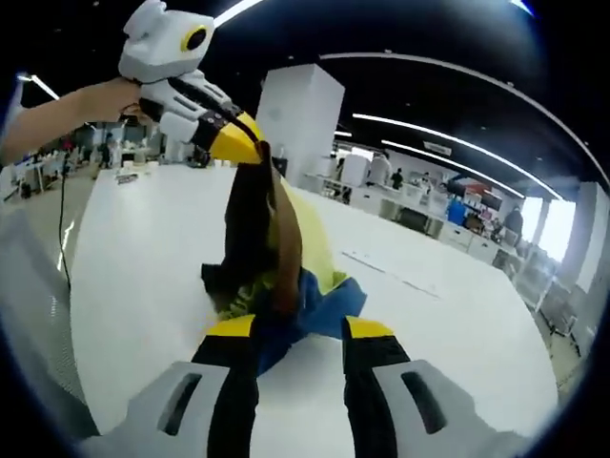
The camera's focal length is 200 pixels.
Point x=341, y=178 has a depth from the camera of 250.3 centimetres.
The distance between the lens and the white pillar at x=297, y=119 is 268.6 centimetres.
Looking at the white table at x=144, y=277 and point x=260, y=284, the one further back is the white table at x=144, y=277.
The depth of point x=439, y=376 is 4.3 centimetres.
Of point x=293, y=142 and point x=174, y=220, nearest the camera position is point x=174, y=220.
